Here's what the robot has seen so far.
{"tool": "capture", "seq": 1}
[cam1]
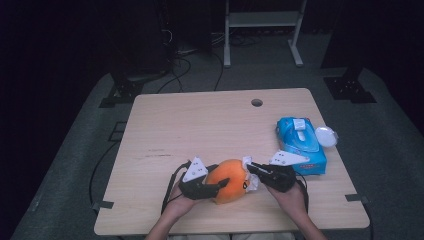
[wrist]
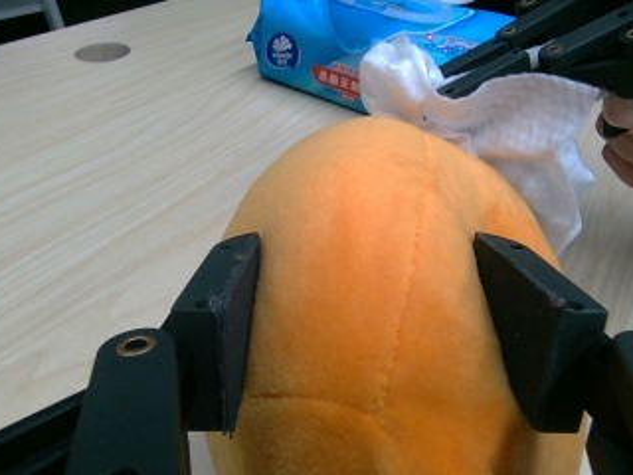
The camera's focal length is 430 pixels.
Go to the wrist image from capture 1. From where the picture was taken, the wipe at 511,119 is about 13.2 centimetres away.
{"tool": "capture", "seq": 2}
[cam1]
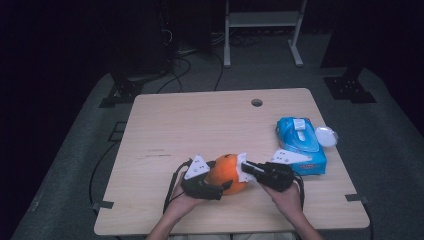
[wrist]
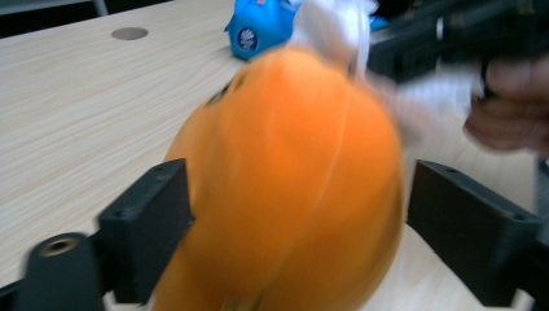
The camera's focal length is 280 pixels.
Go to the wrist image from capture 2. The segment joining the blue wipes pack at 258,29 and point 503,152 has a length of 27.1 centimetres.
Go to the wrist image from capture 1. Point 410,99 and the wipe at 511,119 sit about 3.3 centimetres from each other.
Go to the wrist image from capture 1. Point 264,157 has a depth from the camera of 29.6 centimetres.
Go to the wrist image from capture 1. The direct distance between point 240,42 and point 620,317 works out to 40.8 centimetres.
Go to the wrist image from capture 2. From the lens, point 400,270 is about 18.4 centimetres away.
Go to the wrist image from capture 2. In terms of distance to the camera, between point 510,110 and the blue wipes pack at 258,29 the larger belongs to the blue wipes pack at 258,29.
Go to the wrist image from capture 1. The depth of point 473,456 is 7.8 centimetres.
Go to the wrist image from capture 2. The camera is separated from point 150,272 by 6.6 centimetres.
